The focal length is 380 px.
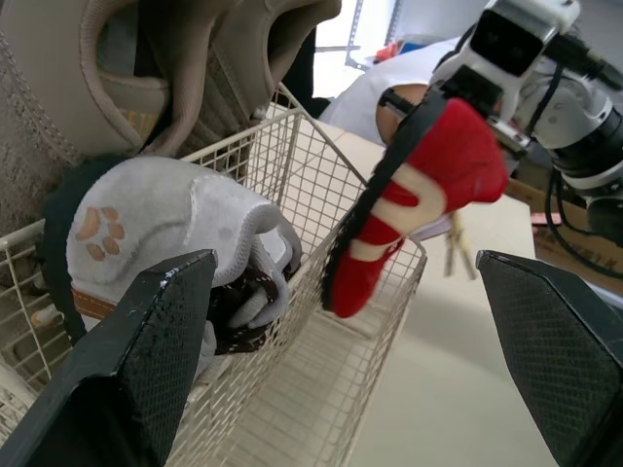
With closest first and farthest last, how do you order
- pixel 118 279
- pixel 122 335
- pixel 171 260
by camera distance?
1. pixel 122 335
2. pixel 171 260
3. pixel 118 279

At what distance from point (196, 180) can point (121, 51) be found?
6.8cm

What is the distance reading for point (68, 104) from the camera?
0.127 meters

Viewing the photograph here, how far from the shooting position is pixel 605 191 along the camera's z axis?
311 mm

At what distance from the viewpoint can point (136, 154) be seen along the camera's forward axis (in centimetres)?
16.1

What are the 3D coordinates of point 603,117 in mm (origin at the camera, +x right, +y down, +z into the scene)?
(219, -88, 277)

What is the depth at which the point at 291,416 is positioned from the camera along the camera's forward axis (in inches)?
11.80

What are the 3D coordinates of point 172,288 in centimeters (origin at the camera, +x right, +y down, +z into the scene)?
(-2.7, 1.0, 7.4)

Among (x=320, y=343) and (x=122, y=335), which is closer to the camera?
(x=122, y=335)

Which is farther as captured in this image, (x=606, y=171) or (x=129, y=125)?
(x=606, y=171)

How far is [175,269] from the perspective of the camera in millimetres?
78

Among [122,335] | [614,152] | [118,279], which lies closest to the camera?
[122,335]

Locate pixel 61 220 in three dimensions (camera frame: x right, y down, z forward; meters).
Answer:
(-0.087, -0.005, 0.133)

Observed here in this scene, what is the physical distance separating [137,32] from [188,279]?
12.4 cm

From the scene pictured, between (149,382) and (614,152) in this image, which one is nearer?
(149,382)

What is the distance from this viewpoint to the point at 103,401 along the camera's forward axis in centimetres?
5.6

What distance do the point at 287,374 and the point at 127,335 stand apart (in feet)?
0.945

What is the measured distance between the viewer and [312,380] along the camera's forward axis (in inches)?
12.93

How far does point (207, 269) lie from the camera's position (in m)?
0.097

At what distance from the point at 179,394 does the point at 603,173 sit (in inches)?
14.03

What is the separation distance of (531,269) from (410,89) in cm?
81.5

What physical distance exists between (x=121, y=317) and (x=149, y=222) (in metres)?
0.065

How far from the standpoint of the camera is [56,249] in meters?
0.136
